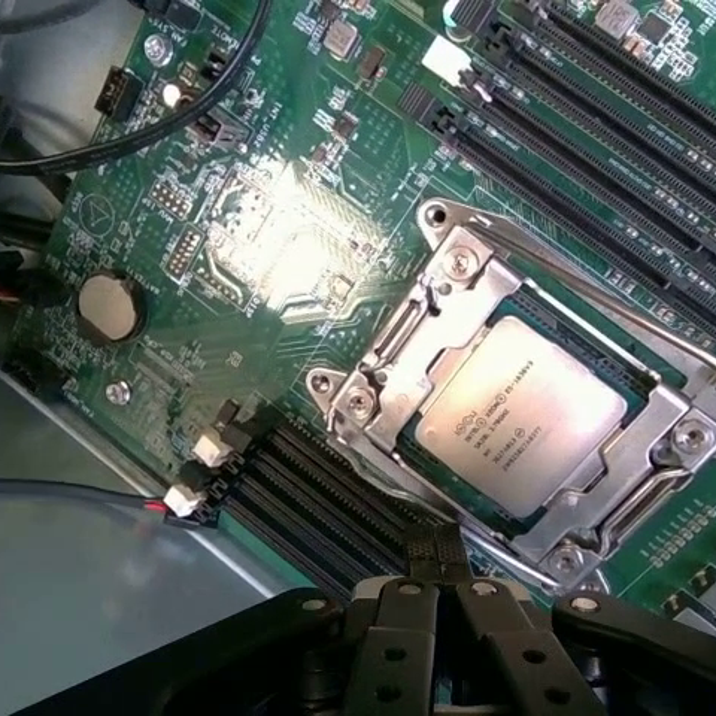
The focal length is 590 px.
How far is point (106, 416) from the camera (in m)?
0.190
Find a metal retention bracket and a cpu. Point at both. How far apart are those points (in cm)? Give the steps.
Metal retention bracket: pixel (391, 345), depth ~ 15.2 cm
Cpu: pixel (515, 418), depth ~ 14.5 cm
Gap across the image ~ 3.6 cm
Depth gap = 15.2 - 14.5 = 0.7 cm
Total distance = sqrt(gap across the image**2 + depth gap**2) = sqrt(3.6**2 + 0.7**2) = 3.7 cm
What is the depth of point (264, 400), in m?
0.172
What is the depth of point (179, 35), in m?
0.153
